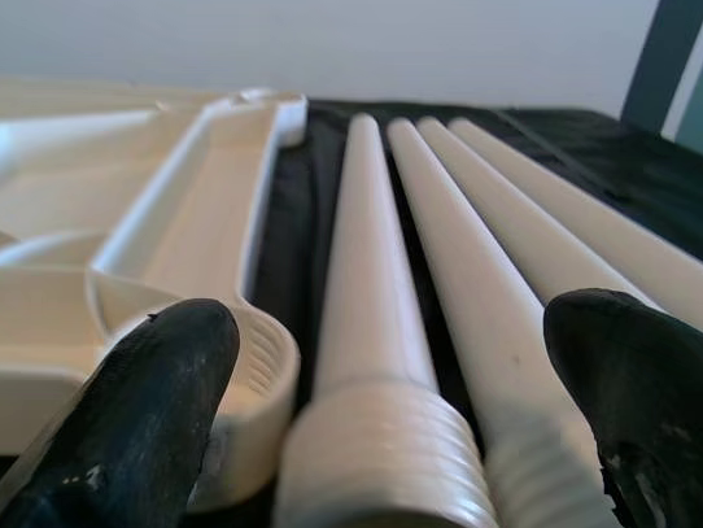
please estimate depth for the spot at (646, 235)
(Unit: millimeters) 259 mm or so.
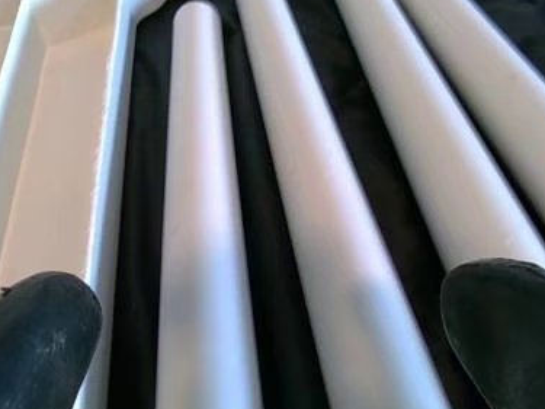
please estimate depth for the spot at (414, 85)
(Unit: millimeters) 230 mm or so.
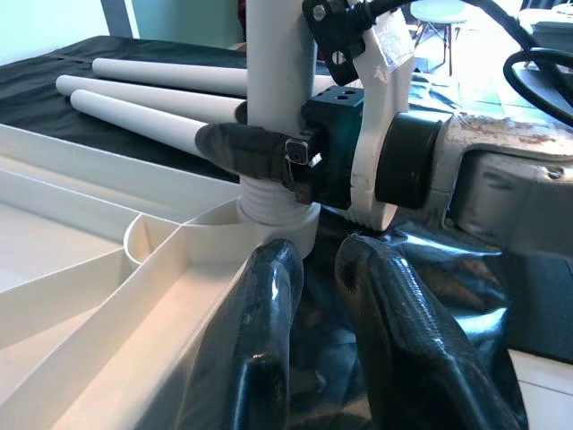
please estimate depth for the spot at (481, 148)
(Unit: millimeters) 150 mm or so.
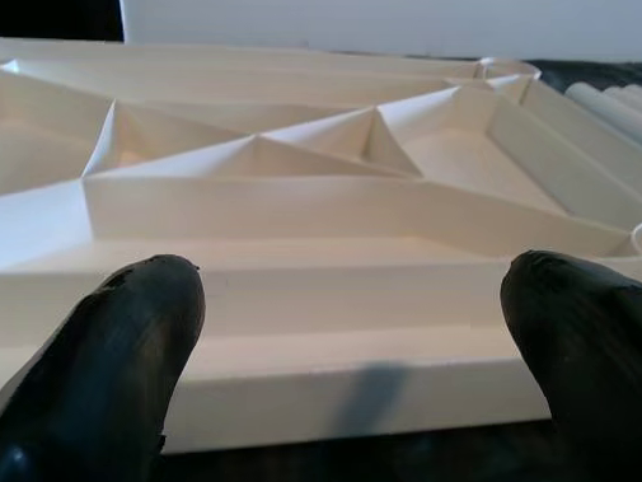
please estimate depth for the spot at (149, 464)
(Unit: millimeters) 75 mm or so.
